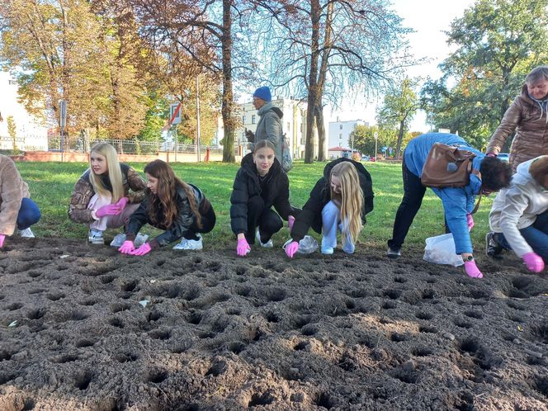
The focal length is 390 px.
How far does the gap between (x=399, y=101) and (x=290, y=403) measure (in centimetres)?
4554

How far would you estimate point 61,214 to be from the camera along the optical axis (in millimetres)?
5285

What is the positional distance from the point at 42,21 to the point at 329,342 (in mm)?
24720

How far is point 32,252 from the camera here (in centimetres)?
361

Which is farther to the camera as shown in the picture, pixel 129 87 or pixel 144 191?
pixel 129 87

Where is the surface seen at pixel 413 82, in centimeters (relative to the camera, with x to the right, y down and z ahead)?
(1086, -952, 3027)

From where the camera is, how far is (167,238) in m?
3.78

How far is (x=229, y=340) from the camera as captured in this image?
208 centimetres

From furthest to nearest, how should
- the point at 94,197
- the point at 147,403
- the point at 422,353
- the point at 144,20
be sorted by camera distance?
the point at 144,20 → the point at 94,197 → the point at 422,353 → the point at 147,403

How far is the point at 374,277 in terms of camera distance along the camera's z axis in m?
3.18

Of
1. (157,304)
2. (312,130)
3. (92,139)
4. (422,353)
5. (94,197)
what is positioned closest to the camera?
(422,353)

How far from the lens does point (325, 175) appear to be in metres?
4.12

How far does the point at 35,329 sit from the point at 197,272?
1.21 meters

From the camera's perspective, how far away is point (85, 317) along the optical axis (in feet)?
7.73

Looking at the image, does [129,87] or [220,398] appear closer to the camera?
[220,398]

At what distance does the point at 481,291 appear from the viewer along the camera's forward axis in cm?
295

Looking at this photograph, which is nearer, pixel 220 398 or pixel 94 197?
pixel 220 398

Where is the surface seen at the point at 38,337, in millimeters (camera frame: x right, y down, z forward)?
(-1248, 702, 2064)

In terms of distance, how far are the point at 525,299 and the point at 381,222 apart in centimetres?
283

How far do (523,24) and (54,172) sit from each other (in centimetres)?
3218

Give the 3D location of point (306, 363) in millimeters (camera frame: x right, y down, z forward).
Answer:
(156, 758, 1869)

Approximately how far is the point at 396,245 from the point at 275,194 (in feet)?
4.50

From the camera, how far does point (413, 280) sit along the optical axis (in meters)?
3.14
